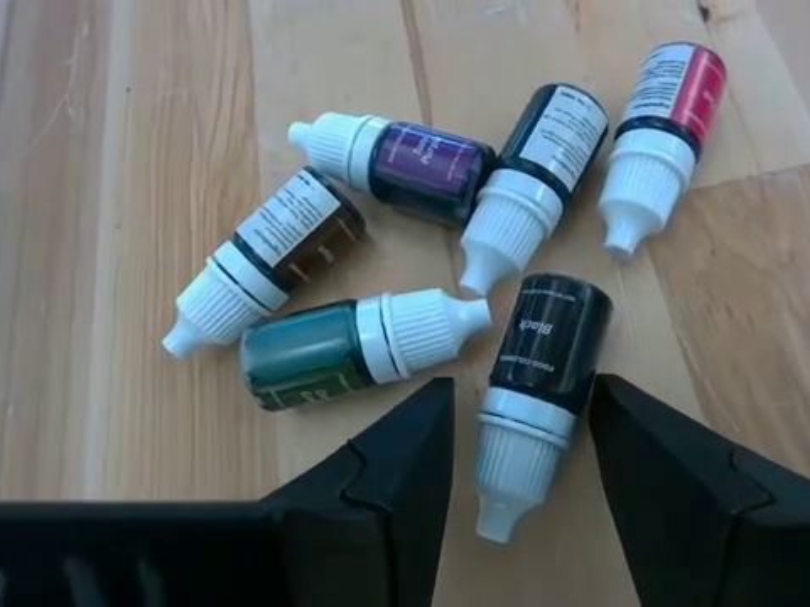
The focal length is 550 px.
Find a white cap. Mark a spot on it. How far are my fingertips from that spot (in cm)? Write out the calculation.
Where the fingertips would meet: pixel (528, 404), depth ≈ 11.0 cm
White cap: pixel (652, 159), depth ≈ 10.8 cm
Forward = object depth - fingertip depth = 10.8 - 11.0 = -0.2 cm
Right of the fingertips ≈ 2.4 cm
Down from the fingertips ≈ -4.9 cm
Straight-line distance = sqrt(forward^2 + right^2 + down^2) = sqrt((-0.2)^2 + 2.4^2 + (-4.9)^2) = 5.5 cm
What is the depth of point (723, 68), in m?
0.117
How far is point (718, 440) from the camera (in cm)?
7.5
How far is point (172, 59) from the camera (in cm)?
15.3
